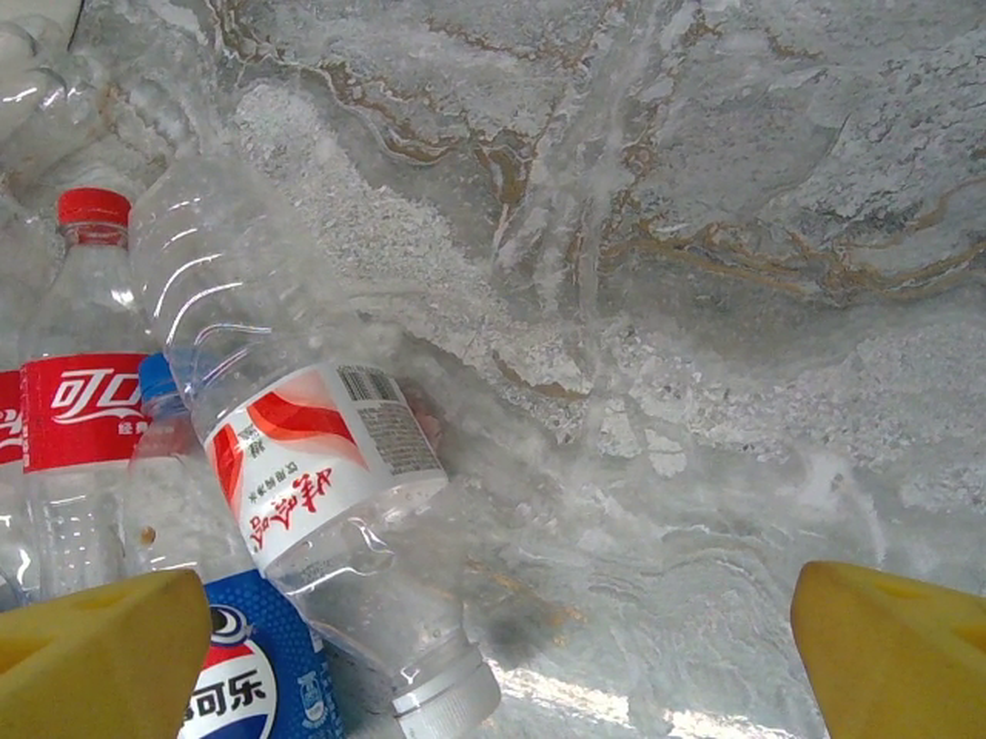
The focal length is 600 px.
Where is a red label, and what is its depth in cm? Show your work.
Position in the image: (80, 401)
Opposite edges: (24, 414), (139, 411)
Size in the image = √((139 − 24)² + (414 − 411)²) = 115 px
True size ≈ 4.4 cm
Distance from the camera = focal length × true size / size in the image = 600 × 4.4 / 115 = 23.0 cm
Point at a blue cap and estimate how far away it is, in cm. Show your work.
Position in the image: (156, 377)
Opposite edges: (149, 356), (160, 396)
Size in the image = √((160 − 149)² + (396 − 356)²) = 41 px
True size ≈ 1.7 cm
Distance from the camera = focal length × true size / size in the image = 600 × 1.7 / 41 = 24.9 cm
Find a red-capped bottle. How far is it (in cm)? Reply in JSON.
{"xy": [87, 337], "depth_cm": 26.3}
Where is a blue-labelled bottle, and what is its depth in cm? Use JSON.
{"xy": [262, 688], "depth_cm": 20.3}
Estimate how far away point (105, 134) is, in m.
0.34
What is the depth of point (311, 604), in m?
0.18
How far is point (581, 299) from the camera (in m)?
0.21
